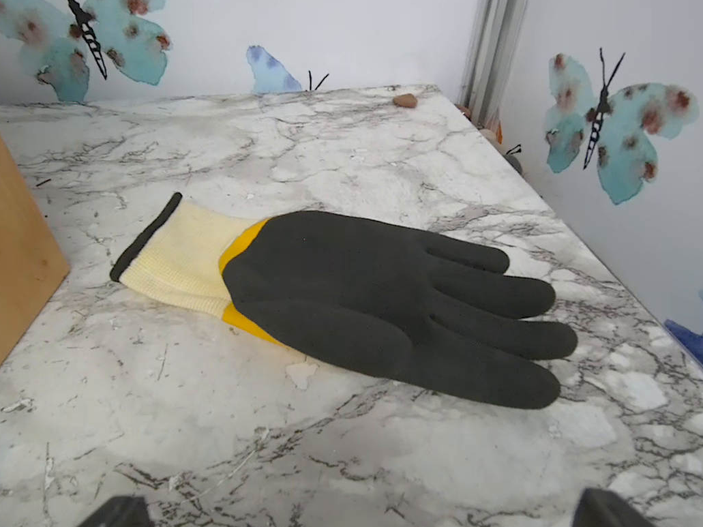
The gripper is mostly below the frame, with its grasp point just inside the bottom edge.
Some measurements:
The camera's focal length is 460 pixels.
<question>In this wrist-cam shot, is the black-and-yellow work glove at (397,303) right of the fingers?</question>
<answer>Yes.</answer>
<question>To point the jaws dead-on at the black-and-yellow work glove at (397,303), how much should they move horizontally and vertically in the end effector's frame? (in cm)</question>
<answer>Right by 2.4cm and down by 3.5cm.</answer>
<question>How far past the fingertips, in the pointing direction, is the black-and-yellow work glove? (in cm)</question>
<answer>13.8cm.</answer>
